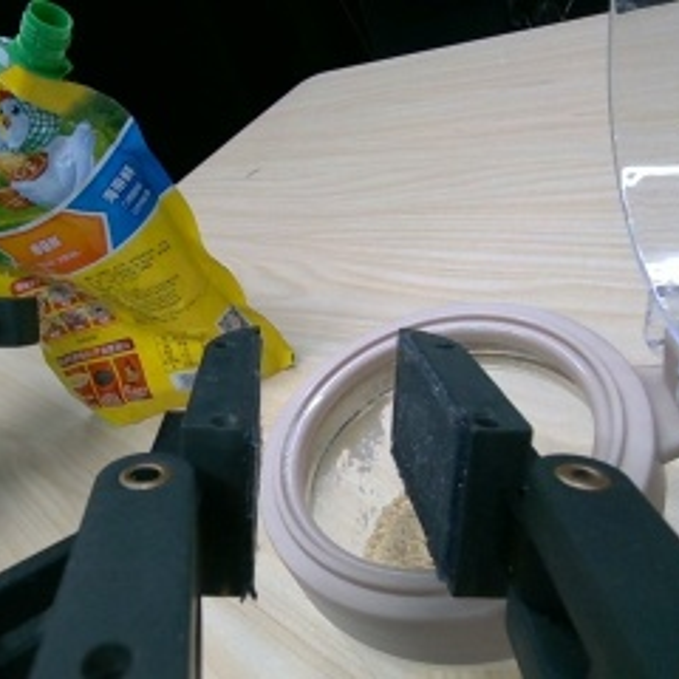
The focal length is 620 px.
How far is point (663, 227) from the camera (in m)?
0.106
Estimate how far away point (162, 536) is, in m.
0.061
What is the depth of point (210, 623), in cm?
22.6
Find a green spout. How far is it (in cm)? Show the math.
Location: (55, 35)
Endpoints: (15, 37), (69, 40)
Size in pixels = sqrt((69 - 15)^2 + (40 - 37)^2) = 54 px
Physical size: about 1.9 cm
Depth = focal length * physical size / size in pixels = 620 * 1.9 / 54 = 21.8 cm
